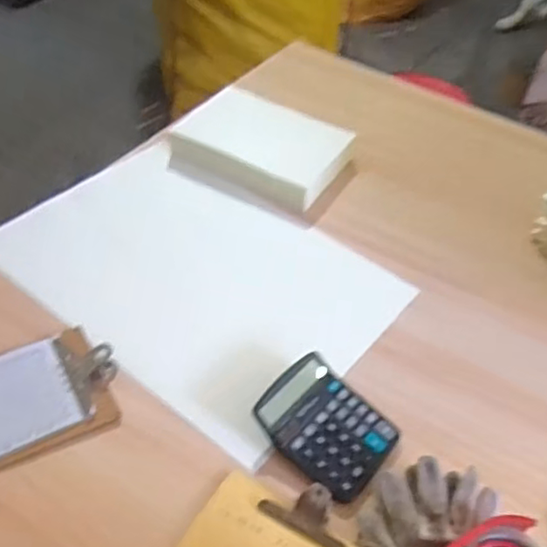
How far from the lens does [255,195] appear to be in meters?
0.99

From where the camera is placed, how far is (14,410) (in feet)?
2.21

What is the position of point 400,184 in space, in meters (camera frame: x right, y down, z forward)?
(0.219, -0.153, 1.050)

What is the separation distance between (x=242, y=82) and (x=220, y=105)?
5.45 inches

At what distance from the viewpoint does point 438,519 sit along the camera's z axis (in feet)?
2.00

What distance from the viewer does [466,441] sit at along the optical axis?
28.50 inches

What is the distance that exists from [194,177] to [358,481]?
573 mm

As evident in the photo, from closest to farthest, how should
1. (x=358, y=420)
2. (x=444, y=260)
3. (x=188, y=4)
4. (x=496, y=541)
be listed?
(x=496, y=541) < (x=358, y=420) < (x=444, y=260) < (x=188, y=4)

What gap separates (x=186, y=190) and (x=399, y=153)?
39.0 centimetres

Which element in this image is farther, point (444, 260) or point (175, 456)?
point (444, 260)

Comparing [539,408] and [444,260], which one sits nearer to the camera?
[539,408]

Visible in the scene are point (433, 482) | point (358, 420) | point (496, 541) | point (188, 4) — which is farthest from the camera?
point (188, 4)

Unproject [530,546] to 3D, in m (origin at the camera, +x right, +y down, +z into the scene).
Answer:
(0.239, 0.253, 0.560)

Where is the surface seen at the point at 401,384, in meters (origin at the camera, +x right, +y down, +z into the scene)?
(0.162, 0.140, 0.767)

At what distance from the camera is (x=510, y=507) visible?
0.66 metres

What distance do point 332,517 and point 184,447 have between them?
17.6 cm

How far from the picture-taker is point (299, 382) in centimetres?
70.8

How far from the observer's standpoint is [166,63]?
7.968 ft

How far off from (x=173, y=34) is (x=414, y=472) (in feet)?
6.87

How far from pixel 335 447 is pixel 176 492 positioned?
17.5cm

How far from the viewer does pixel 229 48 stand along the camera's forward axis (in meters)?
2.37

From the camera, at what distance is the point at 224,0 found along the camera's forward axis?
2267 mm

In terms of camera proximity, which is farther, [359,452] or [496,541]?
[359,452]
